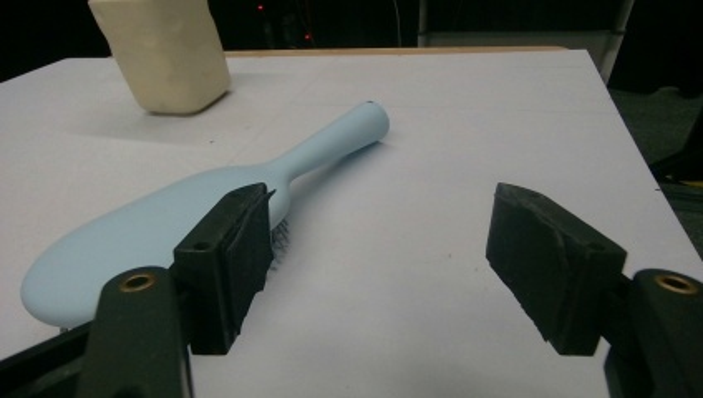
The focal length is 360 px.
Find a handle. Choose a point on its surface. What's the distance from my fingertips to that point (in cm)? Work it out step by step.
Where the fingertips would meet: at (379, 219), depth: about 11.2 cm
Handle: at (360, 128), depth: about 24.9 cm
Forward = object depth - fingertip depth = 24.9 - 11.2 = 13.7 cm
Right of the fingertips: about -0.2 cm
Down from the fingertips: about -5.5 cm
Straight-line distance = sqrt(forward^2 + right^2 + down^2) = sqrt(13.7^2 + (-0.2)^2 + (-5.5)^2) = 14.8 cm
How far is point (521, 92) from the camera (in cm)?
31.8
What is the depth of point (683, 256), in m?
0.167
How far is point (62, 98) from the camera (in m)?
0.449
